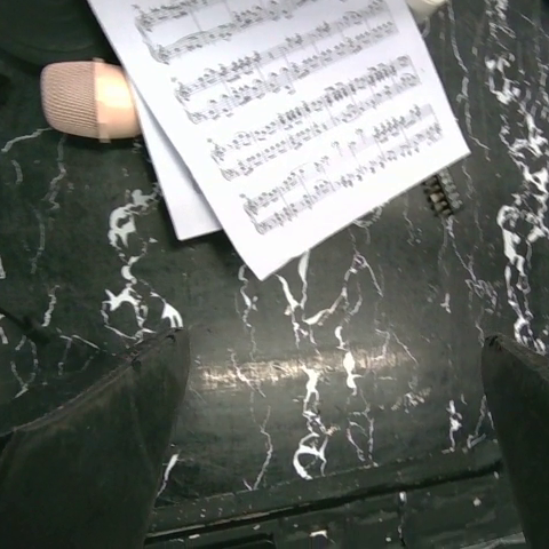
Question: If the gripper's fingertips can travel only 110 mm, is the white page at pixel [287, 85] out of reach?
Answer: Yes

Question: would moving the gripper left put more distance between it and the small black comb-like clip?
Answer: Yes

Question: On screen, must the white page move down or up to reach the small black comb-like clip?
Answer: down

